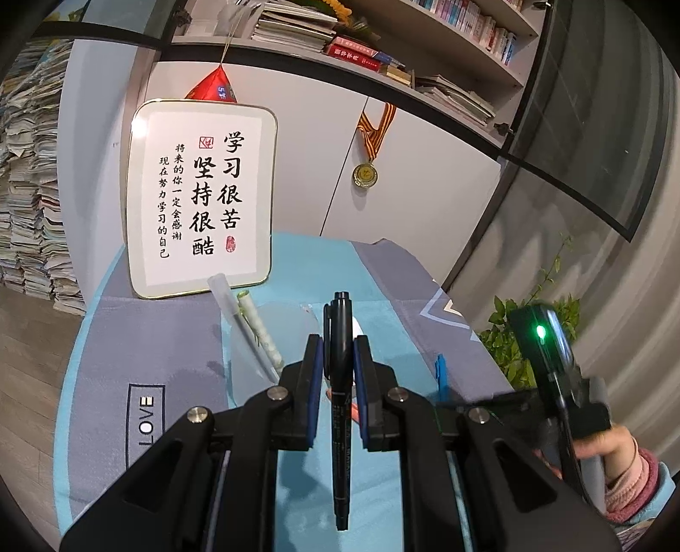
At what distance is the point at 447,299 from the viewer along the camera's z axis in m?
0.480

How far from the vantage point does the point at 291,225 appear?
0.680 meters

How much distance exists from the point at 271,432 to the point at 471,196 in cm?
88.0

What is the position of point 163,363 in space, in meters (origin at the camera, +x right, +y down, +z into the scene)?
(-0.175, 0.087, 0.206)

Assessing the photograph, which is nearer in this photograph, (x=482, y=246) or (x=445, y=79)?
(x=445, y=79)

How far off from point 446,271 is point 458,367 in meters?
0.670

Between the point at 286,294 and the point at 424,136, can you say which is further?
the point at 424,136

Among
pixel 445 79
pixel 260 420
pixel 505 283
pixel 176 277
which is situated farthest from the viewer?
pixel 505 283

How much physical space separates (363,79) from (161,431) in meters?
0.720

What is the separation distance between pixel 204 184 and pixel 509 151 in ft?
2.893

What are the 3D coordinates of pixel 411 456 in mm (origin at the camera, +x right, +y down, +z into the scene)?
(18, 45, 52)

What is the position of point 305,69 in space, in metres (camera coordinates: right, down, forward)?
(-0.077, -0.464, 0.450)

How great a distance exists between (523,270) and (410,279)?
527mm

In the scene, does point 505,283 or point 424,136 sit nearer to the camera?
point 424,136

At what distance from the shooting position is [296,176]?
0.598m

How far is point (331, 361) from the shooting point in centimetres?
11.2

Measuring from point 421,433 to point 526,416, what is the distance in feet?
0.401

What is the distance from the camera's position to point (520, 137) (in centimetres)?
63.6

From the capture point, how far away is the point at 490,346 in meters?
0.559

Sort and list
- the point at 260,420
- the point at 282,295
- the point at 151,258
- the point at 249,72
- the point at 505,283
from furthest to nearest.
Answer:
the point at 505,283 > the point at 249,72 > the point at 282,295 > the point at 151,258 > the point at 260,420

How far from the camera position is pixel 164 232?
25.2 centimetres

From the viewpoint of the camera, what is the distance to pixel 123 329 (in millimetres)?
210

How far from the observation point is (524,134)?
0.630 metres
